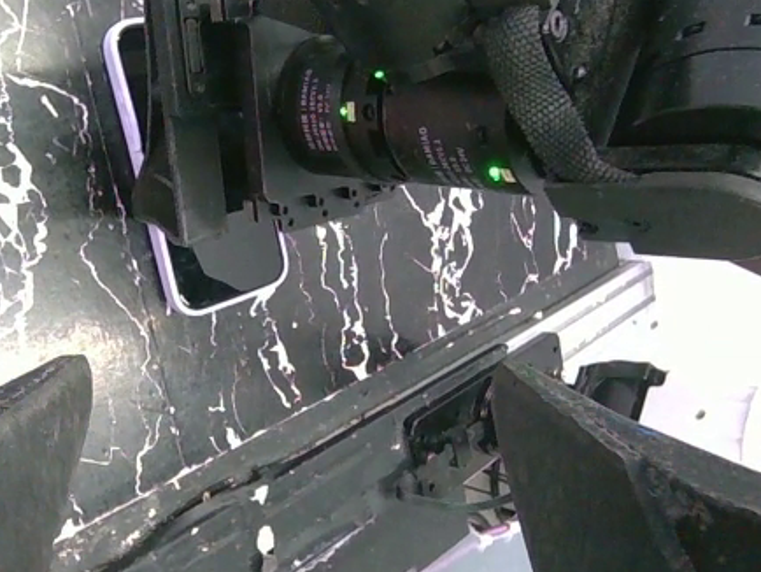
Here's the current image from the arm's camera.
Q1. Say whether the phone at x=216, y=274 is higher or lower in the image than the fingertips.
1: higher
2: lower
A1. 1

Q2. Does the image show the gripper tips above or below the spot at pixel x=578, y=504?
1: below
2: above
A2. 2

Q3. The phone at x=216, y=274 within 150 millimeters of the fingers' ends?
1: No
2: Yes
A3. 1

